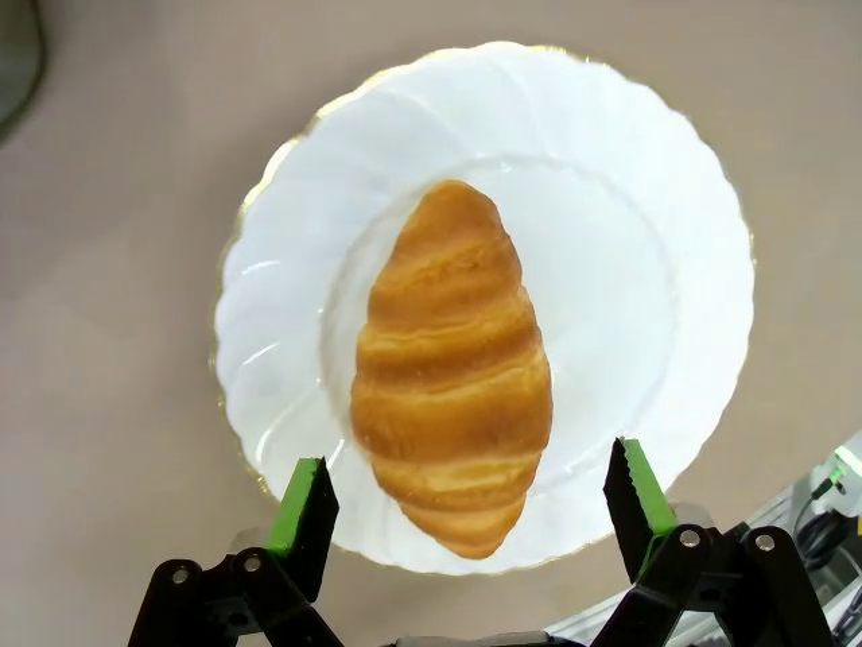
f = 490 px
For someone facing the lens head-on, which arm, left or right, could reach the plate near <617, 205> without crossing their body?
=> left
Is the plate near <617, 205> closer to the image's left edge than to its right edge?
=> no
